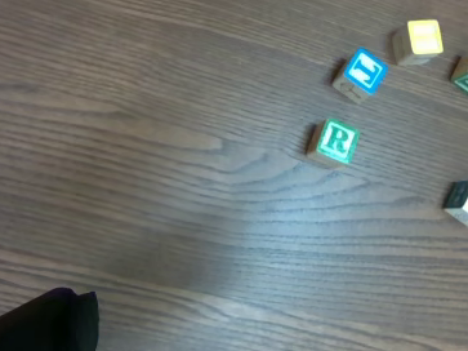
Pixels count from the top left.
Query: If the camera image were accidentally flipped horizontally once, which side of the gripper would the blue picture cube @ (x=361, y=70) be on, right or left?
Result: Left.
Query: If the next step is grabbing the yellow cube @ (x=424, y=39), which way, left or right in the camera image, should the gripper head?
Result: Right.
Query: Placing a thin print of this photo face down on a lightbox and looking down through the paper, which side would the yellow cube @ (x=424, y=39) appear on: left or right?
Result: Left.
